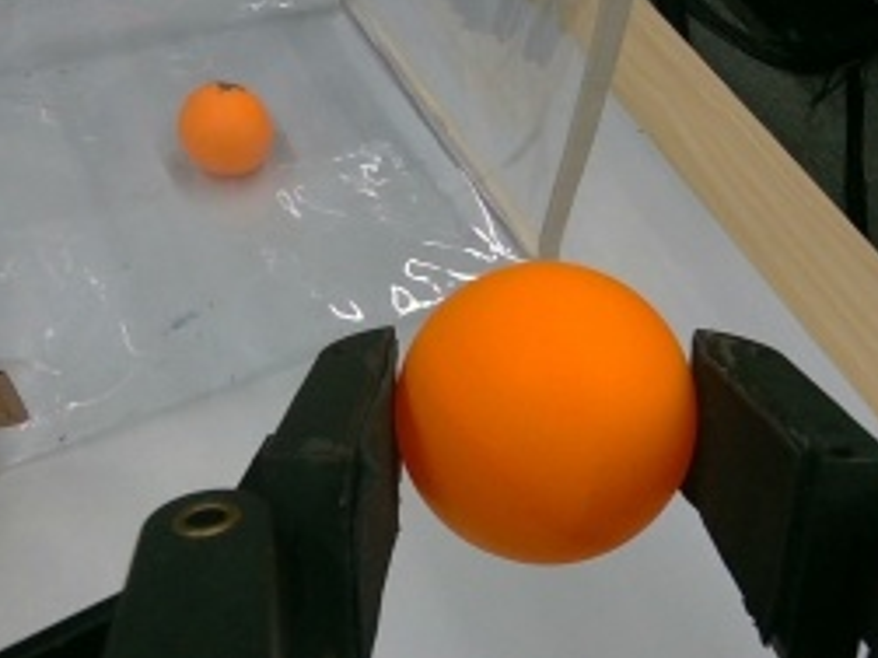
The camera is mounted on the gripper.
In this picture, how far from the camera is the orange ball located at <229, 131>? 33.2 centimeters
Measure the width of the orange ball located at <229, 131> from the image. 4.0 centimeters
